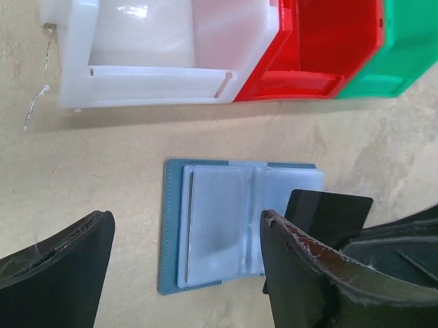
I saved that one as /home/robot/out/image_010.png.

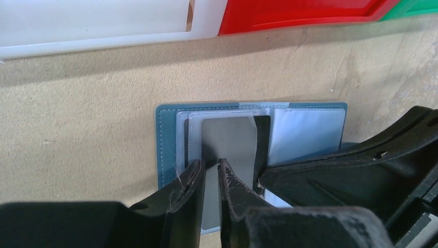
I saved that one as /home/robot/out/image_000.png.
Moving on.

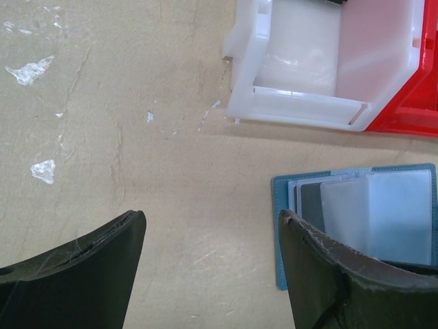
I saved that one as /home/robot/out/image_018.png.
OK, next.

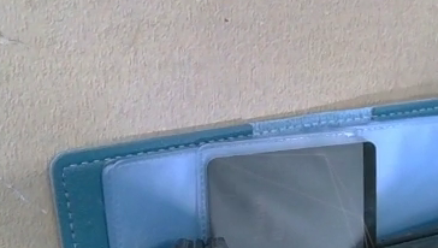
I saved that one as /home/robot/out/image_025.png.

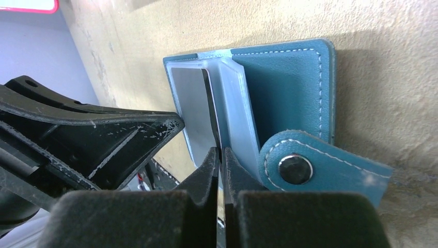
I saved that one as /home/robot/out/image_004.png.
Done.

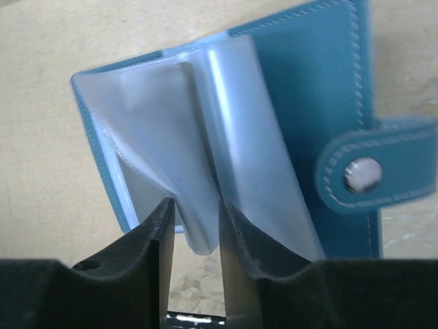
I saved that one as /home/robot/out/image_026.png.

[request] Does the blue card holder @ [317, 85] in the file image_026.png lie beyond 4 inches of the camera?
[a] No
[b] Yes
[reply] [b] Yes
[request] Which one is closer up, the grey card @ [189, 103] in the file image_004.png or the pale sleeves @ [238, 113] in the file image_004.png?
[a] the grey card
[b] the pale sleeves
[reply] [b] the pale sleeves
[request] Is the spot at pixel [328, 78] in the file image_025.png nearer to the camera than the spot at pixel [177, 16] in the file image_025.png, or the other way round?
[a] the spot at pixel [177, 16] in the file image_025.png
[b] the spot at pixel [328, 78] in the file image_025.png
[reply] [a] the spot at pixel [177, 16] in the file image_025.png
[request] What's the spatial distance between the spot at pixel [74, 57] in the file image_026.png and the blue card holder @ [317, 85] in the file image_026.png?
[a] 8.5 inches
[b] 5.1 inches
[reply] [b] 5.1 inches
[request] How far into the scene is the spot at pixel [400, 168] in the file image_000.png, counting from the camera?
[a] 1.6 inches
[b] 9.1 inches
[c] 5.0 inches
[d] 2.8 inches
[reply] [c] 5.0 inches
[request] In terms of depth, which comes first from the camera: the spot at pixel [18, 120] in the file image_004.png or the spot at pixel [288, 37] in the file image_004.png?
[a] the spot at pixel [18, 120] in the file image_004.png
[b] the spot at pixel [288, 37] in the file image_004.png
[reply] [b] the spot at pixel [288, 37] in the file image_004.png
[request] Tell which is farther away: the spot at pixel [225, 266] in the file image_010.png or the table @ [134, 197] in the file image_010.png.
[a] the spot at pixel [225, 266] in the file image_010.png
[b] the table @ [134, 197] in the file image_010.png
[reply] [a] the spot at pixel [225, 266] in the file image_010.png
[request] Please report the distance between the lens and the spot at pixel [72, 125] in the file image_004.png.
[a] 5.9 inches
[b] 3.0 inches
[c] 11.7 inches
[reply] [a] 5.9 inches
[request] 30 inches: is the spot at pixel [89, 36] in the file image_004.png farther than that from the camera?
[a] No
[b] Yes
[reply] [a] No
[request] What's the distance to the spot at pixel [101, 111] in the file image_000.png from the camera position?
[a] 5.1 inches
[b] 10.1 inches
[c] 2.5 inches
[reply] [a] 5.1 inches
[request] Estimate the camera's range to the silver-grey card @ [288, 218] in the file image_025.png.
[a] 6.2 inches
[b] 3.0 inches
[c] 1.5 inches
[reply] [a] 6.2 inches
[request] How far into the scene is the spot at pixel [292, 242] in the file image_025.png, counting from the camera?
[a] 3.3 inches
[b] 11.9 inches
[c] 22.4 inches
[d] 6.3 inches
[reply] [d] 6.3 inches
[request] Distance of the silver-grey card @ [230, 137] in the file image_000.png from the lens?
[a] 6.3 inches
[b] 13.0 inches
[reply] [a] 6.3 inches
